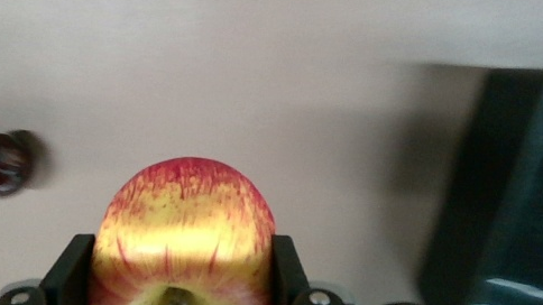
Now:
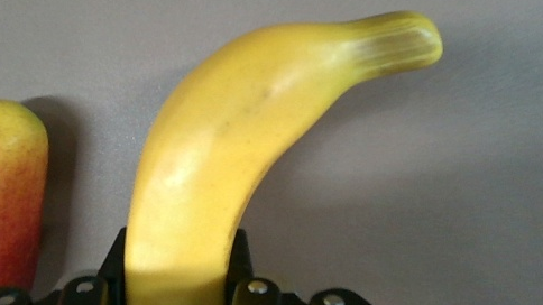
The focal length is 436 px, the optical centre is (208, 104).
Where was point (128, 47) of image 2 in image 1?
out of view
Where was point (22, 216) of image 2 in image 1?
out of view
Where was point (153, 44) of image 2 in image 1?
out of view
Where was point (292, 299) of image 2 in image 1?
on the gripper
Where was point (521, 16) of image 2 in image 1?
out of view
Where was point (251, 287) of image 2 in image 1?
on the gripper
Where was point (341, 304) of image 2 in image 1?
on the gripper
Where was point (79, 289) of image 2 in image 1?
on the gripper
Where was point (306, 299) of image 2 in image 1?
on the gripper
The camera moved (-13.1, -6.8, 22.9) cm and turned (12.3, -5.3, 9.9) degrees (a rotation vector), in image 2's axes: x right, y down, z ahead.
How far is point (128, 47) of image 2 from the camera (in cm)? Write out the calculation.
Same point in image 1: out of view, so can't triangulate
Depth: about 20.3 cm
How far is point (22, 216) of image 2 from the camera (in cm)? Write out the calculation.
Same point in image 1: out of view, so can't triangulate
Depth: about 17.6 cm
